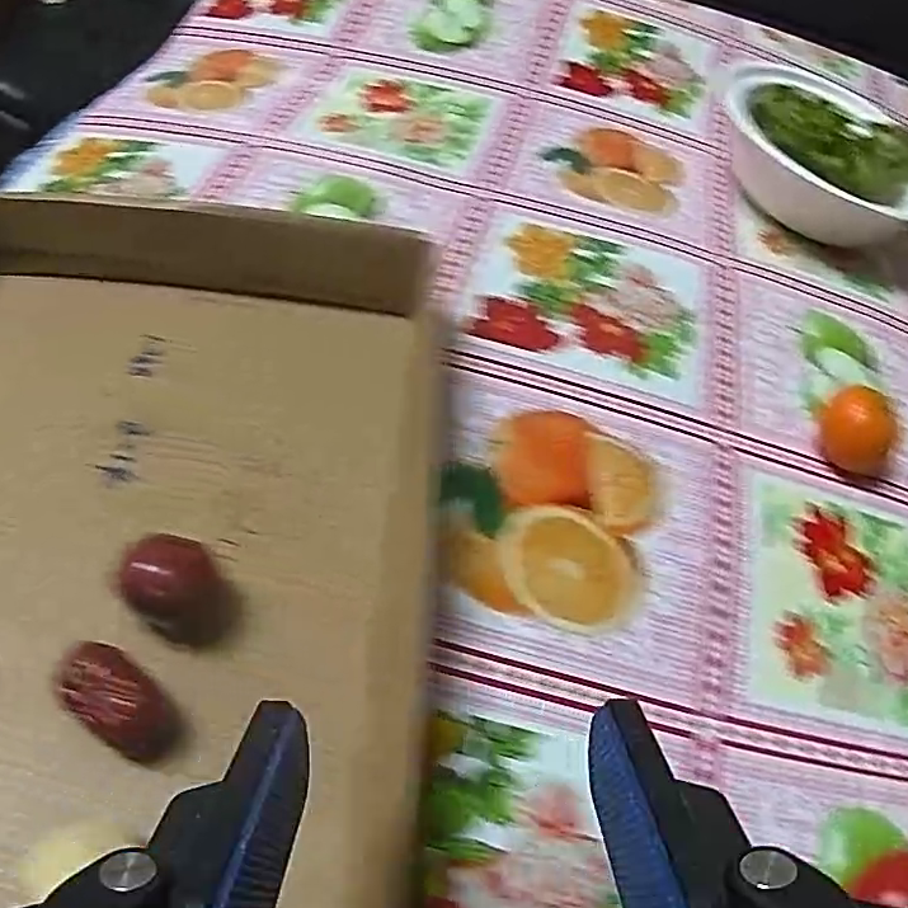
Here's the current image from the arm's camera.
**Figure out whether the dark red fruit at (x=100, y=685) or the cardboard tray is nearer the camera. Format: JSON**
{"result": "dark red fruit"}

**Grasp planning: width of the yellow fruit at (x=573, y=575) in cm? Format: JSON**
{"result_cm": 4.7}

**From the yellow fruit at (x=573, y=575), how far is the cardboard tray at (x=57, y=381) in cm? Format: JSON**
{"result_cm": 19.2}

